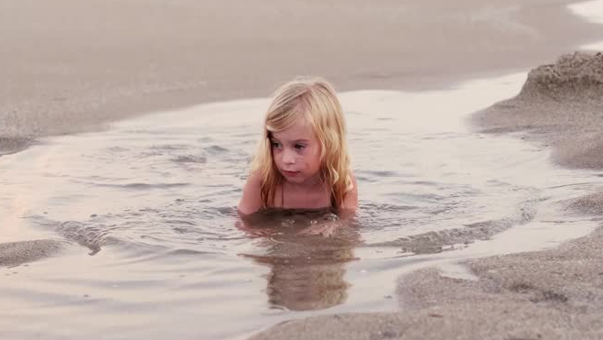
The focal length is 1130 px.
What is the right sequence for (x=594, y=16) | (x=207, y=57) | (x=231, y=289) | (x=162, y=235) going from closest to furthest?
(x=231, y=289)
(x=162, y=235)
(x=207, y=57)
(x=594, y=16)

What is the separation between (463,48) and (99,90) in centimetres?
337

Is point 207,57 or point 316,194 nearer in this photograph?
point 316,194

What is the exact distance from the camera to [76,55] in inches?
396

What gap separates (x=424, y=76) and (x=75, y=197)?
399 centimetres

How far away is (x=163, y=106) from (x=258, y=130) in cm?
107

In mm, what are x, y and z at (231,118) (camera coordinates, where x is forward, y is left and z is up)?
(7838, 478, 354)

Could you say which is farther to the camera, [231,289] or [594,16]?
[594,16]

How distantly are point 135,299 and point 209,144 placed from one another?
116 inches

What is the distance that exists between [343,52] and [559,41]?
2065mm

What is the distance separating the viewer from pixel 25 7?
12.6 meters

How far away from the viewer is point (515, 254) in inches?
176

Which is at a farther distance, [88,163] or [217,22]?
[217,22]

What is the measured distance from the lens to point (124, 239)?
503 cm

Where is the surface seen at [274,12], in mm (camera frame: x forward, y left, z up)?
(12255, 285, 1702)

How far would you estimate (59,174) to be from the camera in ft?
20.8

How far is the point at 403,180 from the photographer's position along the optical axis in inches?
242

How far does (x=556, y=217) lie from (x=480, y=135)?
1.99 meters

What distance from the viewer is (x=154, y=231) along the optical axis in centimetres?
521

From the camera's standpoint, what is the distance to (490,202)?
5506 millimetres

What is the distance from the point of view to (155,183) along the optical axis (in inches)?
243

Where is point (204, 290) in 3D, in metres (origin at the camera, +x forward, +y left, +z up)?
(4.32, 0.37, -0.46)

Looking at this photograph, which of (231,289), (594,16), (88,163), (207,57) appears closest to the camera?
(231,289)
